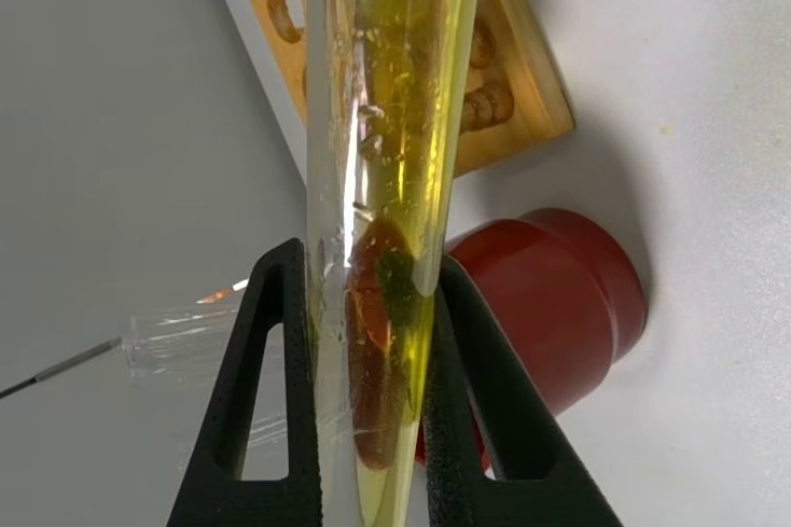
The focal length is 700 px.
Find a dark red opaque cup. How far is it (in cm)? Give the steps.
Location: (549, 267)
Edge pixels: (516, 219), (609, 366)
Apparent size = sqrt((609 - 516)^2 + (366 - 219)^2) = 174 px
Actual size: about 6.4 cm
Distance from the camera = focal length * actual size / apparent size = 700 * 6.4 / 174 = 25.7 cm
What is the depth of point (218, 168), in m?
0.437
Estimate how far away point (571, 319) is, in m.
0.242
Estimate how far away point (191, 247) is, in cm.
42.5
